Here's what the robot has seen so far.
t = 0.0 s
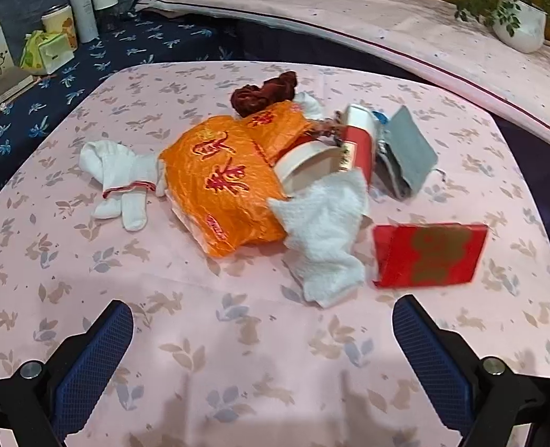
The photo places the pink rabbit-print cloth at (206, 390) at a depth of 19.7 cm.
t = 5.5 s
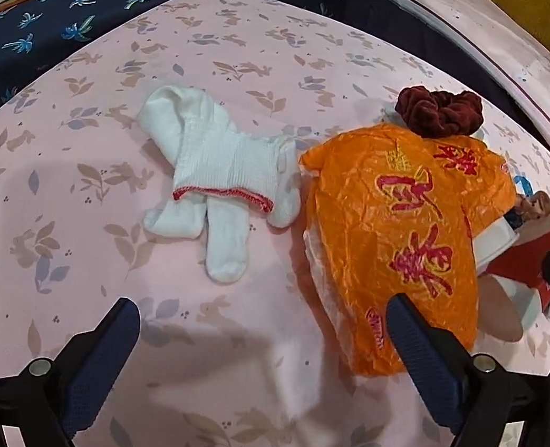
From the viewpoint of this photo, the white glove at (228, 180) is 17.5 cm away.
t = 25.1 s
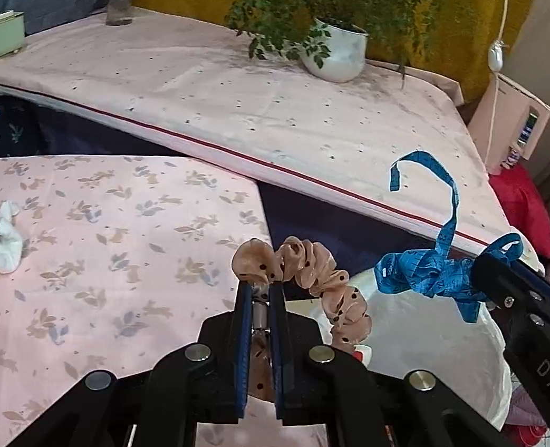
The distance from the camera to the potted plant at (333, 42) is 63.7 cm.
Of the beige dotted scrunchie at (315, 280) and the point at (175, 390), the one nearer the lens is the point at (175, 390).
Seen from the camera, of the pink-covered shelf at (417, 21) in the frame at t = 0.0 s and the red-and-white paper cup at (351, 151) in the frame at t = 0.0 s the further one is the pink-covered shelf.
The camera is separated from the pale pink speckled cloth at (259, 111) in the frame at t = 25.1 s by 53.0 cm.
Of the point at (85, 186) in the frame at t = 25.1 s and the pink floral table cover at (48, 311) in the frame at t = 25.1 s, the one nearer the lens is the pink floral table cover at (48, 311) in the frame at t = 25.1 s.
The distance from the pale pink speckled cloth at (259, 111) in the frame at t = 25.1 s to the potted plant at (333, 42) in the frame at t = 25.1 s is 28.5 cm.
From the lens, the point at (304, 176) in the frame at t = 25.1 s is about 43.3 cm away.
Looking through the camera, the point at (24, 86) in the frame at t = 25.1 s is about 47.0 cm away.
